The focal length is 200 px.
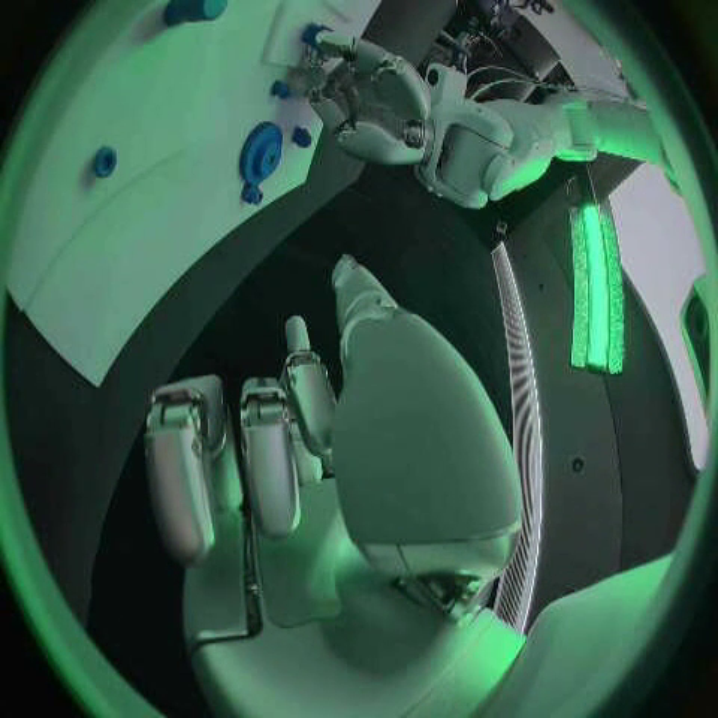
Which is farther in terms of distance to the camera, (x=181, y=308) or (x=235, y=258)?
(x=235, y=258)

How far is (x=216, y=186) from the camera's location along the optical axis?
0.143m

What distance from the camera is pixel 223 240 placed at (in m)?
0.215

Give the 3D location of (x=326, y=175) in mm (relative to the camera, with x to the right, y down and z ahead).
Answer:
(-66, -351, 401)

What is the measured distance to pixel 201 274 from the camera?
203 millimetres

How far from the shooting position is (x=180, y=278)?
167 millimetres

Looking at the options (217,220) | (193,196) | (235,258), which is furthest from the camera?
(235,258)

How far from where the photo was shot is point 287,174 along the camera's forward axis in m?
0.252

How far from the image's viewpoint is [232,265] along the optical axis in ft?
0.888

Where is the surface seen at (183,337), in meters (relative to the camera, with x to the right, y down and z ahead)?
(-0.244, -0.025, 0.223)

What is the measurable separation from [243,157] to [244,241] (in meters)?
0.131

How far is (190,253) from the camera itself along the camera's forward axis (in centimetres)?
16.2

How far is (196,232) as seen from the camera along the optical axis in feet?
0.506

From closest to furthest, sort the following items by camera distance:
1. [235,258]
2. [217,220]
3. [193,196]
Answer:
[193,196] < [217,220] < [235,258]

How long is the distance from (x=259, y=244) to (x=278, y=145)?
0.171 meters

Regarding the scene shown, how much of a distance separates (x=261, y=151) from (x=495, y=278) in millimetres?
2617

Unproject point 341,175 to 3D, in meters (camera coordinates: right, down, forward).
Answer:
(-0.037, -0.429, 0.492)

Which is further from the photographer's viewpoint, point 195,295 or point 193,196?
point 195,295

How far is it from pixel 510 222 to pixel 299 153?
10.268 ft

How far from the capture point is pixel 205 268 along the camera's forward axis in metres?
0.207

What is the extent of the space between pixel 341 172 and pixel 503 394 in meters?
1.550

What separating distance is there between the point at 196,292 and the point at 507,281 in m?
2.572
